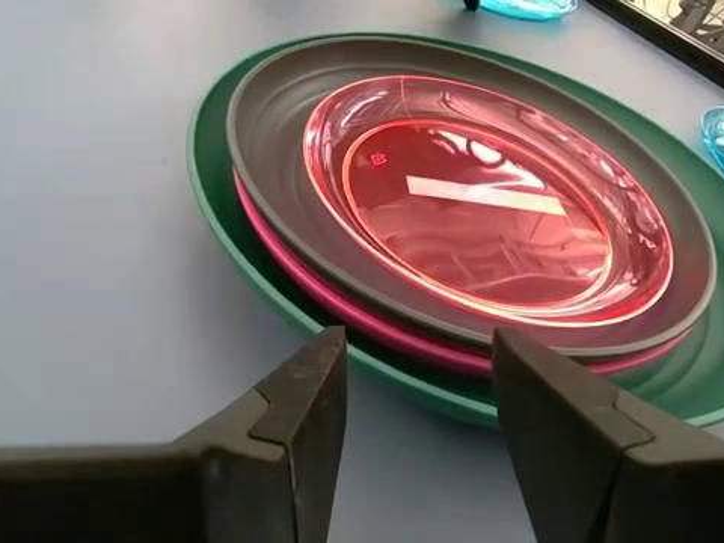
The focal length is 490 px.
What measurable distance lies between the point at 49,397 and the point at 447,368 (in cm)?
11.6

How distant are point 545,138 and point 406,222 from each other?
9.8 cm

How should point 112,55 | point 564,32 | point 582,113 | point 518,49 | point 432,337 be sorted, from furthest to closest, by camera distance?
point 564,32 → point 518,49 → point 112,55 → point 582,113 → point 432,337

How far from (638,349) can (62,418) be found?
0.546ft

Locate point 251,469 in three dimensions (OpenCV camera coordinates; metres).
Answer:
(-0.010, 0.018, 0.044)

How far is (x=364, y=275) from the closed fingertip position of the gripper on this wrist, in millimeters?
45

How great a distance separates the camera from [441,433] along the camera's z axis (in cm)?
15.8

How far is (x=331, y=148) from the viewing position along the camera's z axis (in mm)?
194

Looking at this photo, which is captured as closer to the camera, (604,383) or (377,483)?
(604,383)

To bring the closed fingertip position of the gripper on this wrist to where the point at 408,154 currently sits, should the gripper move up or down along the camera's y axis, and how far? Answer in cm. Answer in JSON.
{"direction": "up", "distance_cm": 6.9}

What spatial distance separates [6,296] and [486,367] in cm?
15.8

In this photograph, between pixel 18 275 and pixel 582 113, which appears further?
pixel 582 113

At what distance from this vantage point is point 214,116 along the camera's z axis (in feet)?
0.623

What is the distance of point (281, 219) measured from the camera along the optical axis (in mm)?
156

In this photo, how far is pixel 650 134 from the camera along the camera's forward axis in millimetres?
244

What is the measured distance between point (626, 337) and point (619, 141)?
0.422 feet

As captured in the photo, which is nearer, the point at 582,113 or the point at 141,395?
the point at 141,395

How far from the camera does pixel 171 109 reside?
0.265m

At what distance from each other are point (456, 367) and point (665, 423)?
73mm

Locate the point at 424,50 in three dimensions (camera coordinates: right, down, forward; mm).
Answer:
(32, -111, 247)

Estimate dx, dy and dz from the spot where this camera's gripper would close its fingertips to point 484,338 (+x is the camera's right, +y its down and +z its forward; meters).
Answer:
(0.018, -0.001, 0.022)

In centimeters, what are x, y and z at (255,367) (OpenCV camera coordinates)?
(-3.5, 3.2, 16.5)

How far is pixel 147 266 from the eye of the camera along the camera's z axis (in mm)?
187

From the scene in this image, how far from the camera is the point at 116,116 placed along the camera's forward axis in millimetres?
252

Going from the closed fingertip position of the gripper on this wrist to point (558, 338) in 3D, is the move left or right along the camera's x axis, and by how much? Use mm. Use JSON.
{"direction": "right", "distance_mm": 42}

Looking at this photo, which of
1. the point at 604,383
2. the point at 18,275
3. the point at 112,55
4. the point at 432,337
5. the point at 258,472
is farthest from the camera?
the point at 112,55

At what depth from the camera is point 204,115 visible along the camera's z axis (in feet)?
0.614
